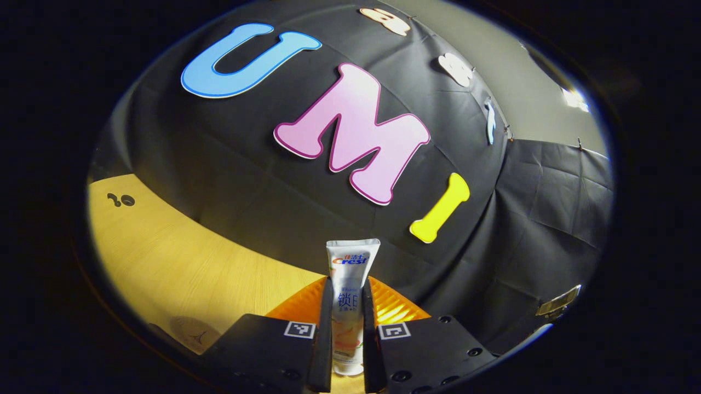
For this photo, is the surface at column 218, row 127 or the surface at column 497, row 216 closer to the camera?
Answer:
The surface at column 218, row 127.
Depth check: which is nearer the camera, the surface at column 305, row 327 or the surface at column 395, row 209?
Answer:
The surface at column 305, row 327.
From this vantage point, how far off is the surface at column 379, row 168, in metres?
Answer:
0.474m.
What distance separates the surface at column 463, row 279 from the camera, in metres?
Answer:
0.675m.
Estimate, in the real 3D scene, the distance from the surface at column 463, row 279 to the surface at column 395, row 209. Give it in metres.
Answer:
0.612m.
